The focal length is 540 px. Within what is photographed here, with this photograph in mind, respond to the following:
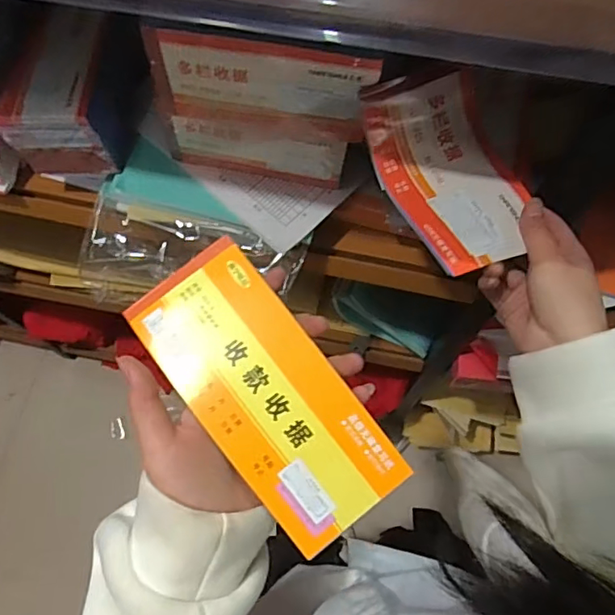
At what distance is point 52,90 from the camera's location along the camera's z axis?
502 mm

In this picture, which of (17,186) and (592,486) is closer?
(592,486)

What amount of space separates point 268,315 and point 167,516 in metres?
0.118

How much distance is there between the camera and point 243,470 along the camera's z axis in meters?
0.293

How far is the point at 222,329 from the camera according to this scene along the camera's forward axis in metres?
0.305

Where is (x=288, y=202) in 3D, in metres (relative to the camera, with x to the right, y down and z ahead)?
(-0.019, -0.107, 0.553)

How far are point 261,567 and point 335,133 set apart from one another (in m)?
0.355

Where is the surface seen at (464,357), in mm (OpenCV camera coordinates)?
(226, 71, 776)

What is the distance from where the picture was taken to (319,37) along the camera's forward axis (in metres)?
0.387

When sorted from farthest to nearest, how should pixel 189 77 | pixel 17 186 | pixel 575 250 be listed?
1. pixel 17 186
2. pixel 189 77
3. pixel 575 250

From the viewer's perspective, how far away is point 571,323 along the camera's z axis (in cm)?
34.6

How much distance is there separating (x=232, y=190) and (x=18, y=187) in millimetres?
260

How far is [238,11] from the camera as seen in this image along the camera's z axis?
15.02 inches

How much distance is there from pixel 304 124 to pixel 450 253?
0.633 feet

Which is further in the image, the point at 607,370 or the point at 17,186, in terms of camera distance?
the point at 17,186

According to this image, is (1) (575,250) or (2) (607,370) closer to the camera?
(2) (607,370)

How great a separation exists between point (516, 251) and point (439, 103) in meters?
0.134

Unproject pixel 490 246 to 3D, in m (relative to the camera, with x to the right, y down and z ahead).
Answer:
(0.131, -0.044, 0.385)

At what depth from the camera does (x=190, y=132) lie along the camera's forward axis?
511 mm

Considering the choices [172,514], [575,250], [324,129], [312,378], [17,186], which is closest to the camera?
[172,514]

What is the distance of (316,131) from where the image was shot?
488mm

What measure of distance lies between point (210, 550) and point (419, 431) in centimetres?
113.1

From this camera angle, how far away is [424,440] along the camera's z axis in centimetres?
132.6
